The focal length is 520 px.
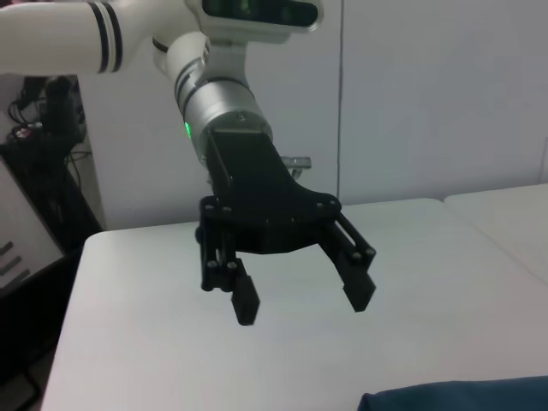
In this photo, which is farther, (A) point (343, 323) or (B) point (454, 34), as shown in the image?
(B) point (454, 34)

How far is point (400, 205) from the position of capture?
90.7 cm

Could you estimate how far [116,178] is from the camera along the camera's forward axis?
0.849 m

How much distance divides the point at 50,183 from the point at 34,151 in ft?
0.365

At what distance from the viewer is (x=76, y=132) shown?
5.137 ft

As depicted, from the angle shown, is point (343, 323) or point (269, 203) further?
point (343, 323)

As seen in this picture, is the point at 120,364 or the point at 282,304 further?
the point at 282,304

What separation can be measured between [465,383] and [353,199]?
0.465 meters

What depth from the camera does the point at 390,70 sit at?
0.845 metres

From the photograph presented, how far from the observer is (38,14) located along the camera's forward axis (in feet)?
1.379

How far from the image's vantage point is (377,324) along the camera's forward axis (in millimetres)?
606

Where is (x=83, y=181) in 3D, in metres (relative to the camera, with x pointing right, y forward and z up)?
(-0.654, 1.748, 0.085)

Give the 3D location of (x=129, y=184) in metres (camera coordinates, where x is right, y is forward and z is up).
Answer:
(-0.246, 0.857, 0.038)

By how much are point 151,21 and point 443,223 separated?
0.564 meters

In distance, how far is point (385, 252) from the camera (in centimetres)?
75.9

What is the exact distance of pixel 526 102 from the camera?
910mm

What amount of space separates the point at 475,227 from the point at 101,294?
0.564 metres
